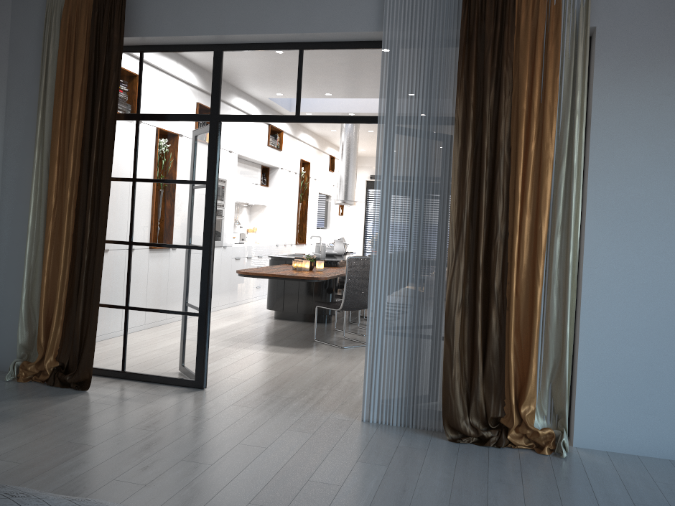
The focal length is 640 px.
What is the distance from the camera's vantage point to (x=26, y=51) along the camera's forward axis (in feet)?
16.7

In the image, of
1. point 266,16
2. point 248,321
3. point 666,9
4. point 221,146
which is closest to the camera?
point 666,9

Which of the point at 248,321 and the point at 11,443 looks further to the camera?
the point at 248,321

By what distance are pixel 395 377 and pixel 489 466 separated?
35.6 inches

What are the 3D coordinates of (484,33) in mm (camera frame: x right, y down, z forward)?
(961, -1438, 4125)

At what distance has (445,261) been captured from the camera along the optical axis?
429 centimetres

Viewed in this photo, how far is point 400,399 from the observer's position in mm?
4349

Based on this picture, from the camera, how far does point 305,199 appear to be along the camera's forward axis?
1357 centimetres

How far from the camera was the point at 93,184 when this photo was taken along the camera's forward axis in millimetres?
4800

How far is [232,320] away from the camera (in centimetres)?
861

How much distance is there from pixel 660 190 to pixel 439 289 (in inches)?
59.6

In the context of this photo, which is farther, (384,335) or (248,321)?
(248,321)

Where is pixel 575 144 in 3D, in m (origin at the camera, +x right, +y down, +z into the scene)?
(1.50, -0.68, 4.00)

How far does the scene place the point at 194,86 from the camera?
4969mm

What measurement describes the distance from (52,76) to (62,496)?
13.0ft

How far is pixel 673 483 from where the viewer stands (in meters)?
3.62

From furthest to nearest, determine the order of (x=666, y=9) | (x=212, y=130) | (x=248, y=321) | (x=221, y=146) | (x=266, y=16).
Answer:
(x=221, y=146), (x=248, y=321), (x=212, y=130), (x=266, y=16), (x=666, y=9)

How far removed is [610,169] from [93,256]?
3.73 m

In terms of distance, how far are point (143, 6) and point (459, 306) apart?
3280 mm

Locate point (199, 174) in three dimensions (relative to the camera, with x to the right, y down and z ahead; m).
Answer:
(-1.09, -0.62, 4.98)

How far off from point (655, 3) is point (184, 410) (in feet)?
13.4

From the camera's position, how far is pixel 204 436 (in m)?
3.91

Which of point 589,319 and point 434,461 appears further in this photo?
point 589,319
